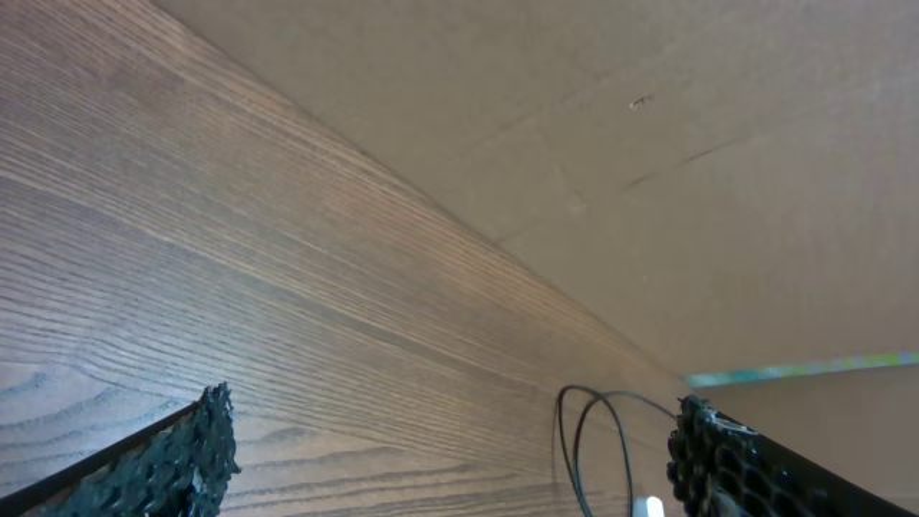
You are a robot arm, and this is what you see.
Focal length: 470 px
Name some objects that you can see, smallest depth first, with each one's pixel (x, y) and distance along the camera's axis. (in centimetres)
brown cardboard box: [724, 184], 47.4 cm
black cable: [573, 468], 56.8 cm
brown cardboard box: [859, 427], 84.0 cm

